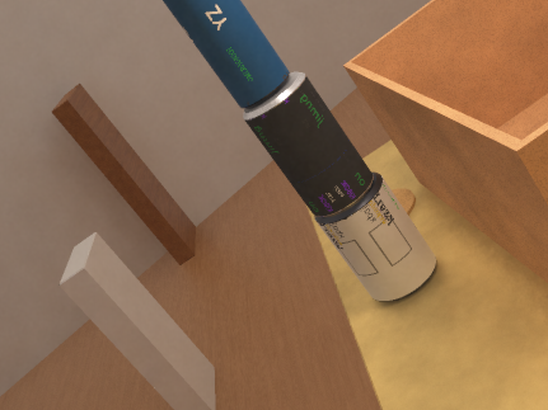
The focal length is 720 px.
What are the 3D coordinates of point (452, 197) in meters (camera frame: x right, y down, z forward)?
(0.176, -0.007, 0.737)

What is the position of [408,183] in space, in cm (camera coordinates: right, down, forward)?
(16.1, -2.5, 88.6)

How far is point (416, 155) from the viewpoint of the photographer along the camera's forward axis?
765mm

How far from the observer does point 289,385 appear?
2351 mm

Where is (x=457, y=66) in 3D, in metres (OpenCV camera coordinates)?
(0.202, -0.153, 0.827)

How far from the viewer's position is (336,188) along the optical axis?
0.645m

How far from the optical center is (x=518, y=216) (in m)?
0.540

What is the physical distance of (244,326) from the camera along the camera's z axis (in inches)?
112.25

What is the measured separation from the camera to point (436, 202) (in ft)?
2.655

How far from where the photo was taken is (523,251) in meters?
0.603

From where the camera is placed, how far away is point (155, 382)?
2390mm

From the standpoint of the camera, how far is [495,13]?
81.6 cm
